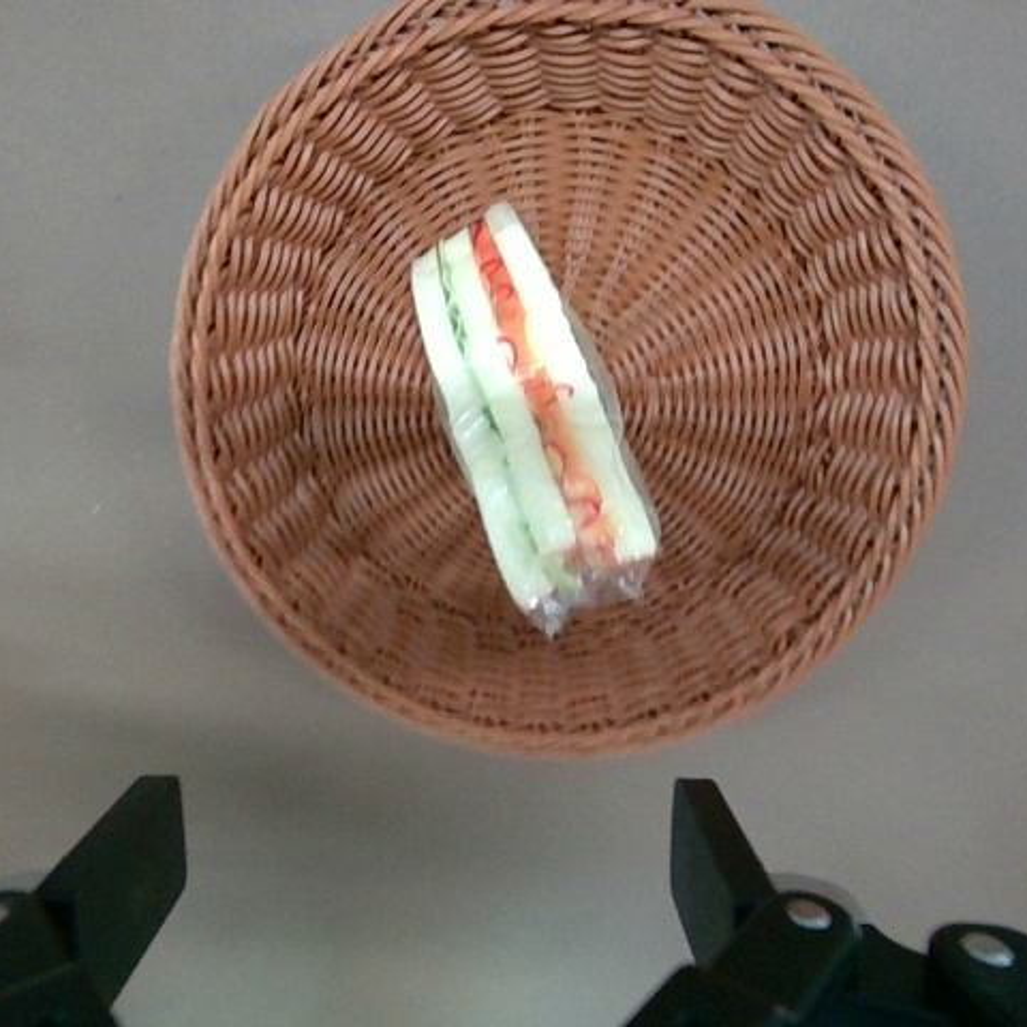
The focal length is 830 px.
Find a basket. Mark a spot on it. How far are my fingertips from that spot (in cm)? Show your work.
Where the fingertips would meet: pixel (434, 790), depth: about 16.3 cm
Basket: pixel (790, 386), depth: about 34.0 cm
Forward = object depth - fingertip depth = 34.0 - 16.3 = 17.7 cm
Right of the fingertips: about 13.3 cm
Down from the fingertips: about -10.9 cm
Total distance = sqrt(forward^2 + right^2 + down^2) = sqrt(17.7^2 + 13.3^2 + (-10.9)^2) = 24.7 cm
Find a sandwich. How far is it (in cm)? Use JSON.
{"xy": [527, 418], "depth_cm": 26.8}
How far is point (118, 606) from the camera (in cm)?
40.5
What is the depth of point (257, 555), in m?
0.339
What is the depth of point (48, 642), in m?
0.413
